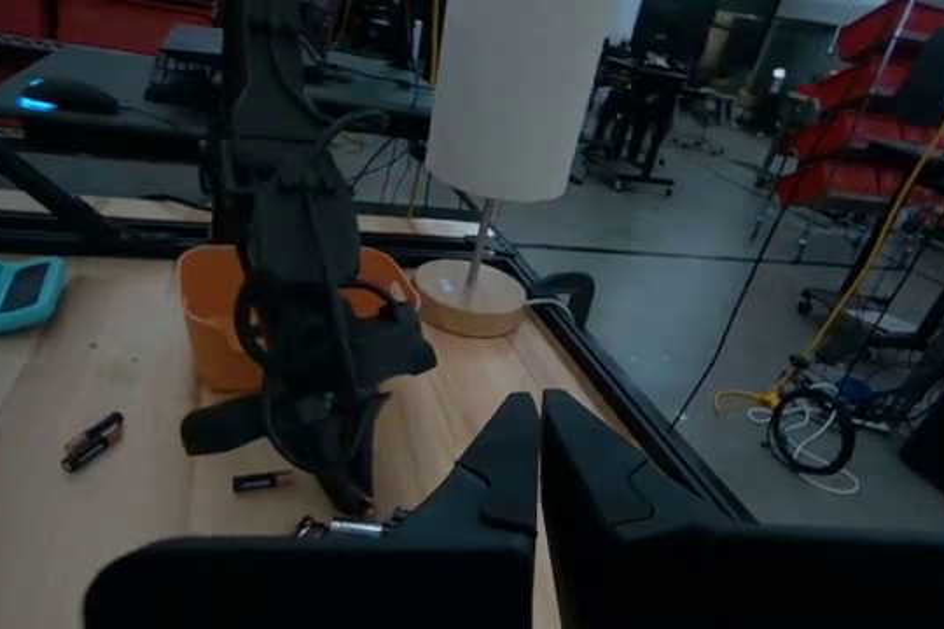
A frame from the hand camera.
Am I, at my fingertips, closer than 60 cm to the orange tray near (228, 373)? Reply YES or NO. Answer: YES
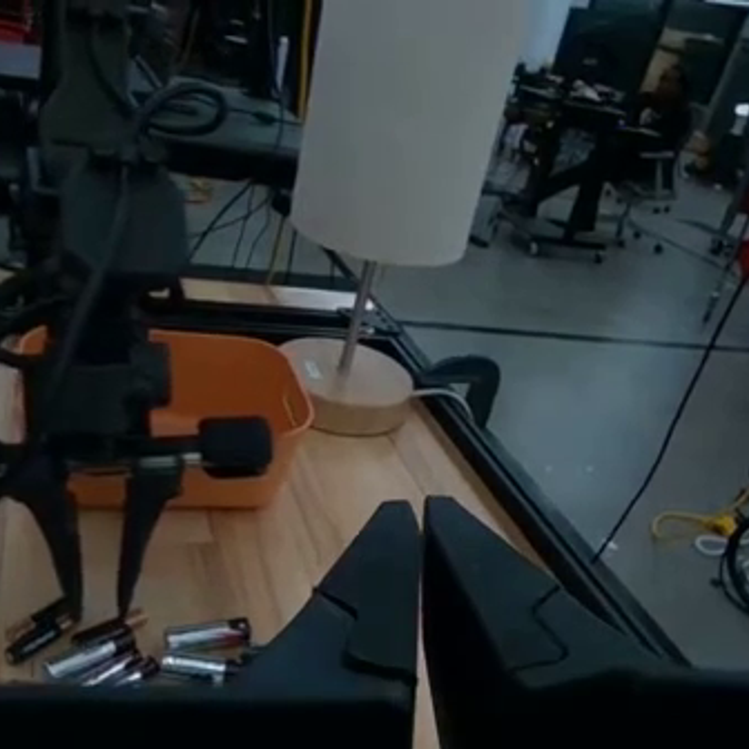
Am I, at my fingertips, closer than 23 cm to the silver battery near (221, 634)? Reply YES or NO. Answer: NO
